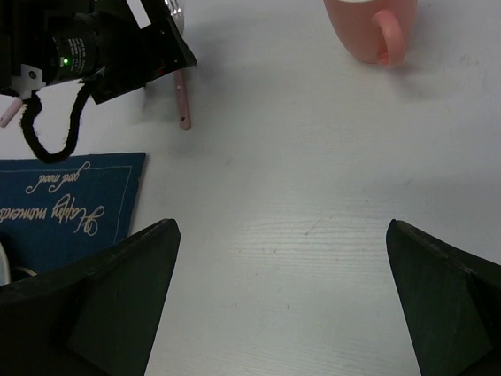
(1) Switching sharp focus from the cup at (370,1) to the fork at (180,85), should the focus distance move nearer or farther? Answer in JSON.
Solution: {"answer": "farther"}
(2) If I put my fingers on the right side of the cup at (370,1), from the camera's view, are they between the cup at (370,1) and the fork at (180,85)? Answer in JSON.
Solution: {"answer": "no"}
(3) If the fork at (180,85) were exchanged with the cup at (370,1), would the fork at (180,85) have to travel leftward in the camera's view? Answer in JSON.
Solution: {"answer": "no"}
